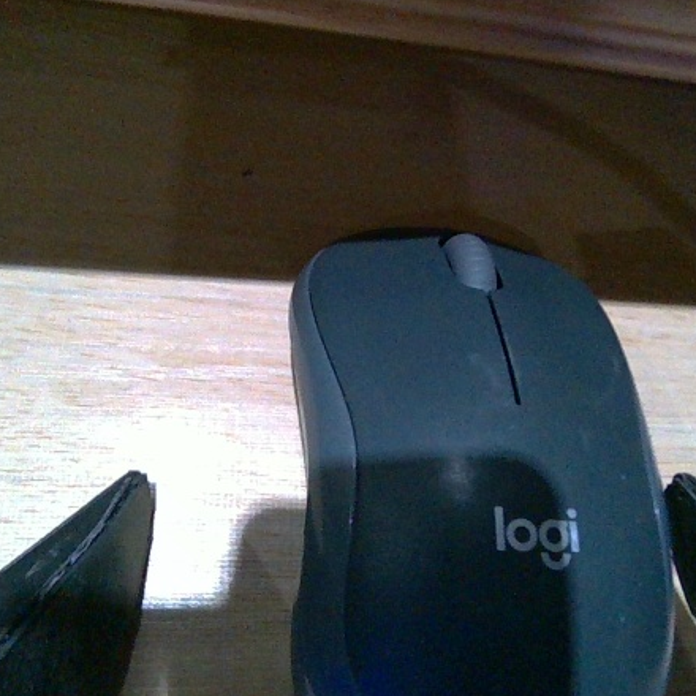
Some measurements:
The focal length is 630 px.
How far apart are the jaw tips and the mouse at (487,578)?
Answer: 21 mm
